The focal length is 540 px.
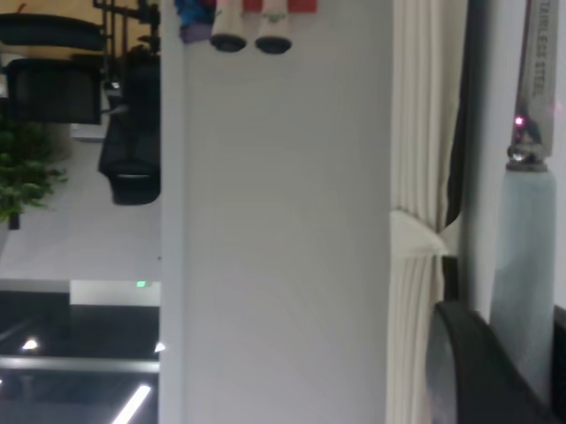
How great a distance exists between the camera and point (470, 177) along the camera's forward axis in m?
1.161

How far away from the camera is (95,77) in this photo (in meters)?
2.689

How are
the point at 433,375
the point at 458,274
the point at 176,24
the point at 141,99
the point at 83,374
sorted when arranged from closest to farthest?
the point at 433,375 → the point at 458,274 → the point at 176,24 → the point at 141,99 → the point at 83,374

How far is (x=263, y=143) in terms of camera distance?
4.706 feet

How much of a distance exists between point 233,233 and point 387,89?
21.77 inches

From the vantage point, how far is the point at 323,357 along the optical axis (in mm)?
1467

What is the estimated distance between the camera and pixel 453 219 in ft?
3.856

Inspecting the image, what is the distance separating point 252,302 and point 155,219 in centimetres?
312.0

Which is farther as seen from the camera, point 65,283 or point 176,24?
point 65,283

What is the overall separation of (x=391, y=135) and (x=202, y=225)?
564 mm

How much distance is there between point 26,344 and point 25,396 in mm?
473

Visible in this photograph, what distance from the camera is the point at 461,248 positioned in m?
1.225

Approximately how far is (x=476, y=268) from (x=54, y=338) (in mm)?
4715

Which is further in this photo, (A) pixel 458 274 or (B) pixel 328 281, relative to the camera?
(B) pixel 328 281

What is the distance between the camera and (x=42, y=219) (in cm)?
469.2

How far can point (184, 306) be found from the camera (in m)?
1.520

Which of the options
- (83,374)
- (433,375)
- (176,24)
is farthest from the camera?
(83,374)

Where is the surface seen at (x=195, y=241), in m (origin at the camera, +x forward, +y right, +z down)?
(1.498, -0.258, 0.064)

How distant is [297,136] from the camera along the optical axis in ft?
4.650

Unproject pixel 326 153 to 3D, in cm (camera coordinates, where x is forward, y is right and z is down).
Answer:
(141.0, 9.8, -17.1)

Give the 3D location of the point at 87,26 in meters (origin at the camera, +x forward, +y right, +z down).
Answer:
(2.481, -0.915, -0.876)

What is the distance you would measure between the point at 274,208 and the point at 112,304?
377.2cm

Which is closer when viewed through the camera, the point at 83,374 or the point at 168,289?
the point at 168,289
